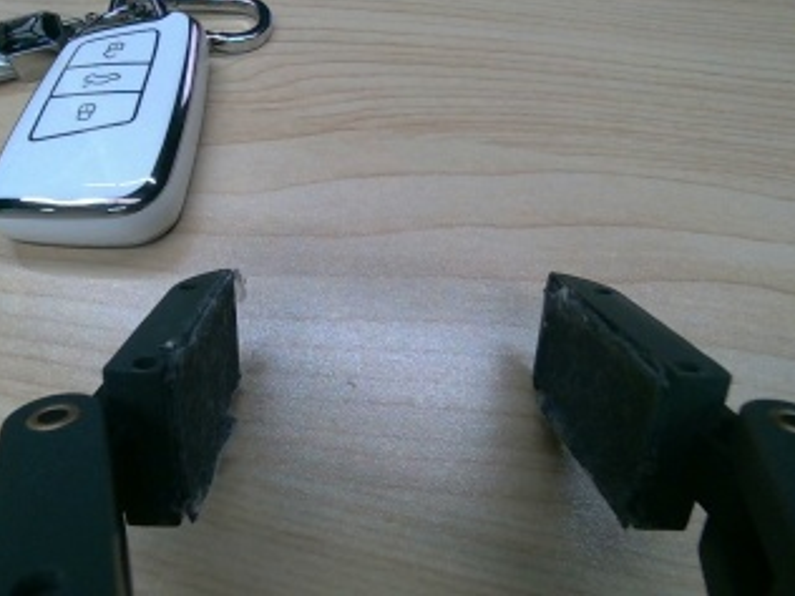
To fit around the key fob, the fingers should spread 3.9 centimetres.
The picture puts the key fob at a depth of 11.2 centimetres.
